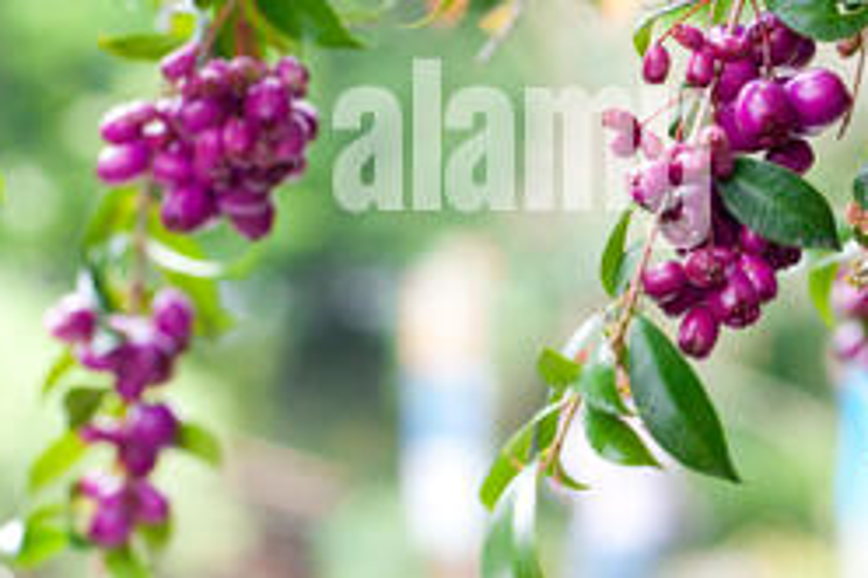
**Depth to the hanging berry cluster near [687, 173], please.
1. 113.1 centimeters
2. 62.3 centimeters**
2.

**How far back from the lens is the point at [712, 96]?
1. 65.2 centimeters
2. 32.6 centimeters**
1.

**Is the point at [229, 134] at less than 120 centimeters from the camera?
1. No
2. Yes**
2.

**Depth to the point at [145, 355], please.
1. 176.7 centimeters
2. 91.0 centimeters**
2.

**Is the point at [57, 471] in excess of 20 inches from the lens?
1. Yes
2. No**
1.

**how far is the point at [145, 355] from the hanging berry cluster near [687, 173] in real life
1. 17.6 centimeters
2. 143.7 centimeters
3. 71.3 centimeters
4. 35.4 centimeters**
4.

